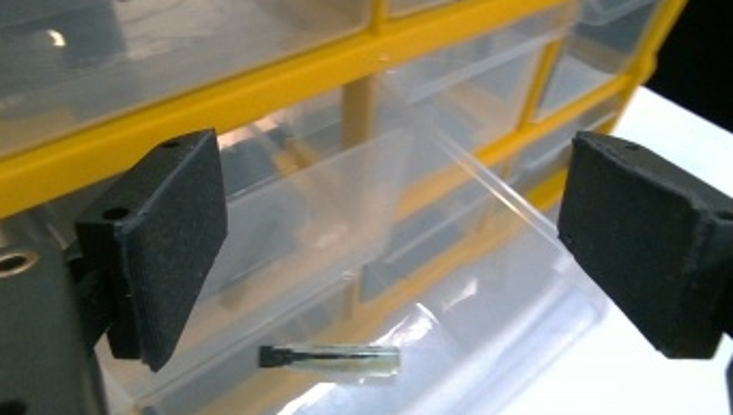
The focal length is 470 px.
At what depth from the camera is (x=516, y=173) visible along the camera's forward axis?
30.0 cm

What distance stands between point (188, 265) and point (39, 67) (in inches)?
2.40

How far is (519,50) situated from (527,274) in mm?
200

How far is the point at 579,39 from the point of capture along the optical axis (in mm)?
261

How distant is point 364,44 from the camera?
5.91 inches

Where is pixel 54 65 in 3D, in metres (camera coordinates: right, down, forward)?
(-0.072, -0.033, 0.106)

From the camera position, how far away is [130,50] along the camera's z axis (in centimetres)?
11.4

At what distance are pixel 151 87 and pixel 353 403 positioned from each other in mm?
227

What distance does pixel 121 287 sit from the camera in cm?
7.4

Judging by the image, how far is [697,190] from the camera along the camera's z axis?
7.7 cm

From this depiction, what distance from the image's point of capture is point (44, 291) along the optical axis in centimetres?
6.1

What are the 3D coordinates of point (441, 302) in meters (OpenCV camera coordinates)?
(0.054, 0.067, 0.334)

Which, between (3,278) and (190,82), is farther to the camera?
(190,82)

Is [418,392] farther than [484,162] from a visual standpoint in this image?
Yes

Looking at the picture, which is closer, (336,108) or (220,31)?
(220,31)

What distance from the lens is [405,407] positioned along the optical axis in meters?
0.28

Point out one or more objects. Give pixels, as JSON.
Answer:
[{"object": "pulled-out clear drawer", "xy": [338, 265]}]

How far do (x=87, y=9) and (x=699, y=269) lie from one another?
132 mm
